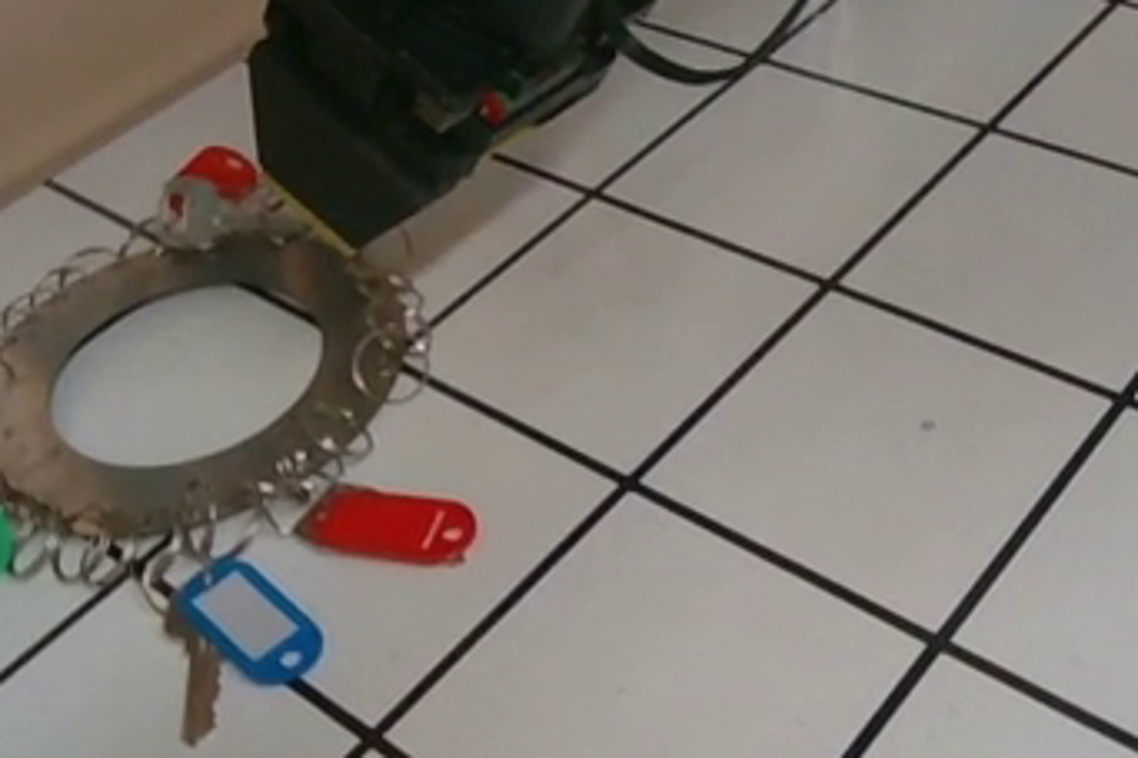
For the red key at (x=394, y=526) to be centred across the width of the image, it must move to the right.
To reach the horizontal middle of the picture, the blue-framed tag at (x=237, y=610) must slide right.
